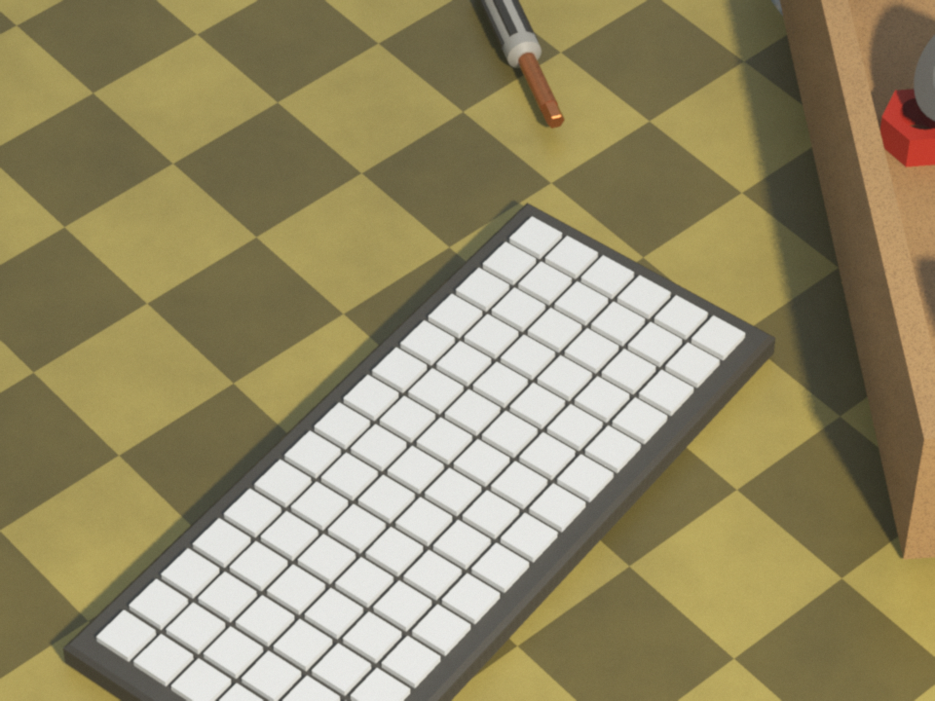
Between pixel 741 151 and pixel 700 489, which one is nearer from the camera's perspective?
pixel 700 489

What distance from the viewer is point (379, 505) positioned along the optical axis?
49.26 inches

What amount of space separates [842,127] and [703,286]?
9.2 centimetres

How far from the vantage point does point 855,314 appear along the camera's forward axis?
1.324 meters

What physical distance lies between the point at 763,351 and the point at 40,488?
1.001 ft

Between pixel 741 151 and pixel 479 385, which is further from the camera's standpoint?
pixel 741 151

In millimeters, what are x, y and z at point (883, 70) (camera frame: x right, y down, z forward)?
(190, -128, 1435)

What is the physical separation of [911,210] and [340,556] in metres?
0.316

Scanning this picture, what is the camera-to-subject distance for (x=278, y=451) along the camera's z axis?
1.274 metres

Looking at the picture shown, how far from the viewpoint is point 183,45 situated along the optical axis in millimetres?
1453

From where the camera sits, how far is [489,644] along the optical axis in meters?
1.212

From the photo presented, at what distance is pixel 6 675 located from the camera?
47.92 inches

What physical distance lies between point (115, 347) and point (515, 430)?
0.180m

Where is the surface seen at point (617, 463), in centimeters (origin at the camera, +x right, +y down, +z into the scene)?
(6.0, 4.6, 126.6)

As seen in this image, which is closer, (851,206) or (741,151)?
(851,206)

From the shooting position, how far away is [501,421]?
1281 mm

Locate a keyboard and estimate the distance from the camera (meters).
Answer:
(433, 486), 1.258 meters

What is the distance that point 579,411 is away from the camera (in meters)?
1.284
